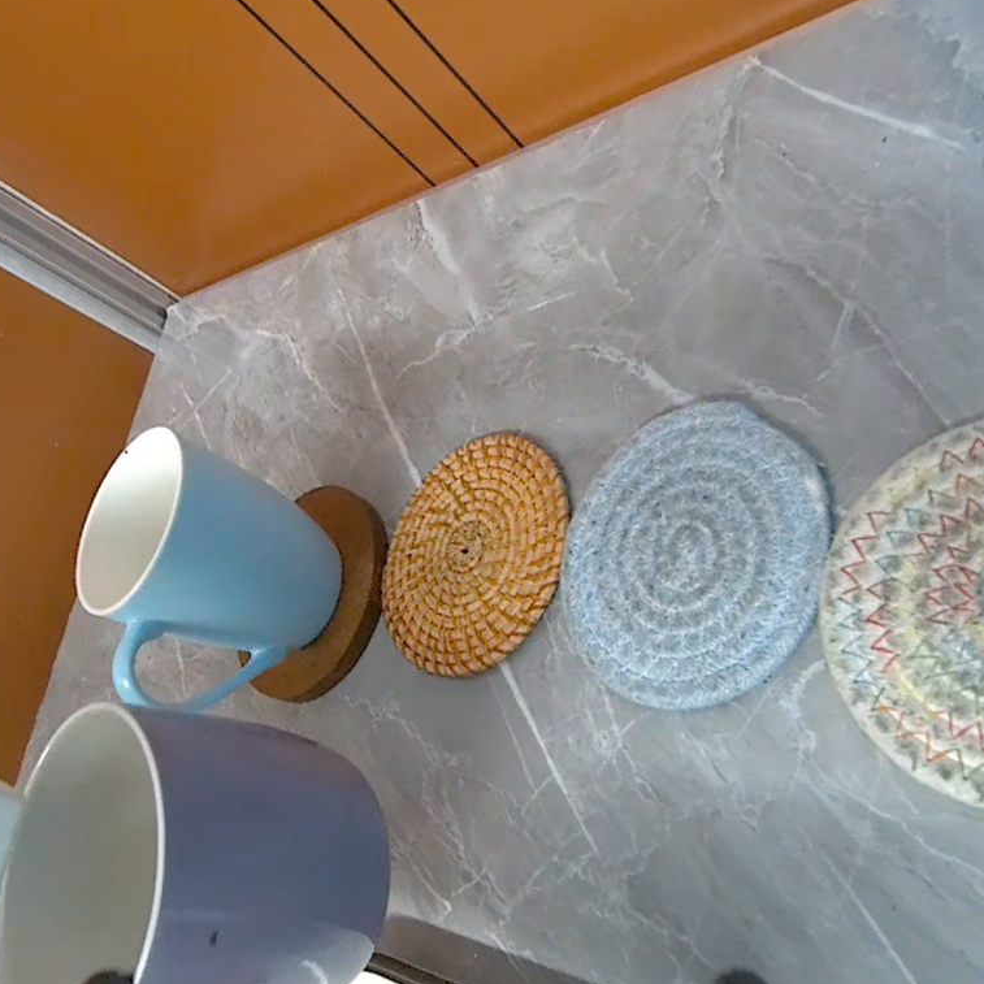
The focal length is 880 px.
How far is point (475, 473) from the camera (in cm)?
40.9
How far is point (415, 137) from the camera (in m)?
0.53
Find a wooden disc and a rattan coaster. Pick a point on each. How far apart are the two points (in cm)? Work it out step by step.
Wooden disc: at (321, 663), depth ~ 43.1 cm
Rattan coaster: at (485, 517), depth ~ 39.4 cm
Difference across the image ~ 10.3 cm
Depth difference = 43.1 - 39.4 = 3.7 cm
Straight-line distance = sqrt(difference across the image**2 + depth difference**2) = sqrt(10.3**2 + 3.7**2) = 10.9 cm
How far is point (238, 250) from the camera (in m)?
0.70
